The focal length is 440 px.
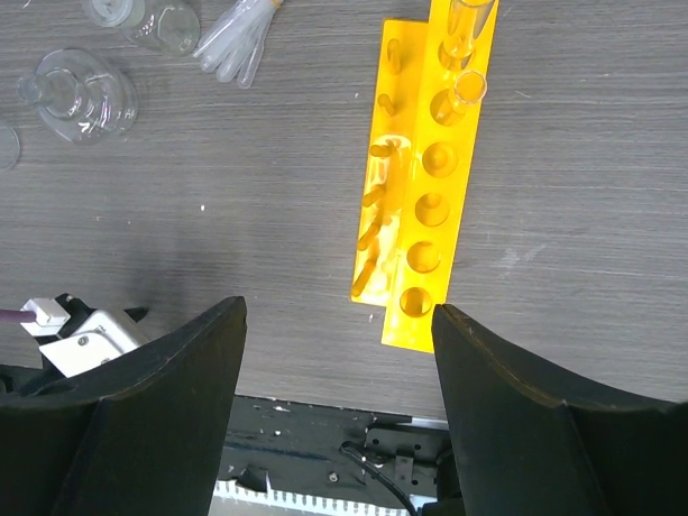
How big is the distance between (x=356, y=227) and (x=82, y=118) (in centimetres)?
24.2

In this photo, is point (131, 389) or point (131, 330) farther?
point (131, 330)

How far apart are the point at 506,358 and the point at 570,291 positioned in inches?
12.46

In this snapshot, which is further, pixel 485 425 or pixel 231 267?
pixel 231 267

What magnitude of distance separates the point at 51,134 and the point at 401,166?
337 mm

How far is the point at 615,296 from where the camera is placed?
14.24 inches

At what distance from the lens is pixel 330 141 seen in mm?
374

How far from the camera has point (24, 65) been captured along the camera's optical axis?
0.408 metres

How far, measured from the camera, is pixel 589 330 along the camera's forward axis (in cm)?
37.2

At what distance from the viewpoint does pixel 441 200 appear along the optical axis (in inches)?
11.07

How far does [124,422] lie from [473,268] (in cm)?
34.2

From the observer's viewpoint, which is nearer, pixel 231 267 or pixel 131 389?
pixel 131 389

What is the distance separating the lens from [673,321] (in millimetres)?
358

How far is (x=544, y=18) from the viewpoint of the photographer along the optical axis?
32.5 cm

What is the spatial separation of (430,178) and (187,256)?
25.5 cm

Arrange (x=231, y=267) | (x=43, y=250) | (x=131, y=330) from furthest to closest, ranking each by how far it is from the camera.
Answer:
(x=43, y=250) > (x=231, y=267) > (x=131, y=330)

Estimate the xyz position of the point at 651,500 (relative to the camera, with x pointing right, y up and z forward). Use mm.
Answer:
(34, -27, 48)

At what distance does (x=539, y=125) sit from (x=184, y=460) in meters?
0.345

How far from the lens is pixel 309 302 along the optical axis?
412mm

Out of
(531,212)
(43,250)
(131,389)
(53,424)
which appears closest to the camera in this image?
(53,424)

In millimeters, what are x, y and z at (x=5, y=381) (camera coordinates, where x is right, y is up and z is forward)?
(-384, -141, 494)

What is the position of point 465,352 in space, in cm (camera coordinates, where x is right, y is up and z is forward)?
(3.0, -2.3, 10.7)

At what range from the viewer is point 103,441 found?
0.206ft
